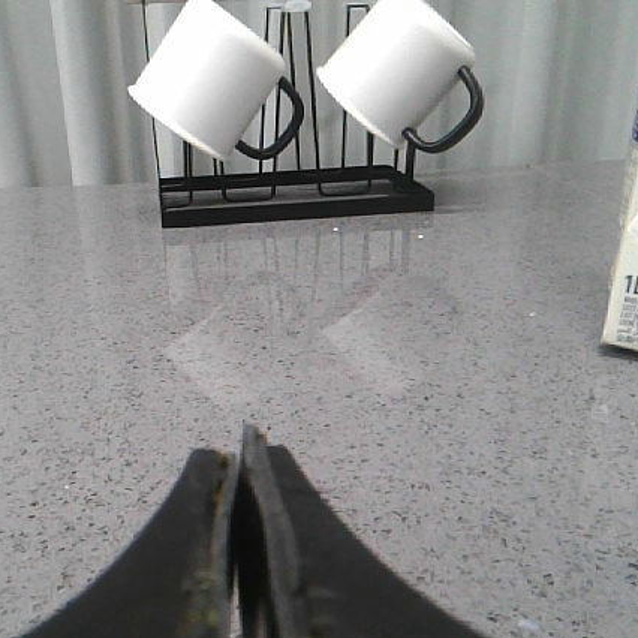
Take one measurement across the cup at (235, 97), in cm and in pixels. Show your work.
True span: about 12.2 cm
Edge pixels: (161, 43), (292, 139)
Span in the image = sqrt((292 - 161)^2 + (139 - 43)^2) = 162 px
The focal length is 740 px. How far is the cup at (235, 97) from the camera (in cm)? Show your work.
Distance from the camera = focal length * true span / span in the image = 740 * 12.2 / 162 = 55.7 cm
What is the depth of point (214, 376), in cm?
35.0
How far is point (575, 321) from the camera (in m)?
0.394
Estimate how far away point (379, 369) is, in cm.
35.0
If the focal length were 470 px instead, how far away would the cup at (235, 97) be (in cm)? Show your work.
Distance from the camera = focal length * true span / span in the image = 470 * 12.2 / 162 = 35.4 cm
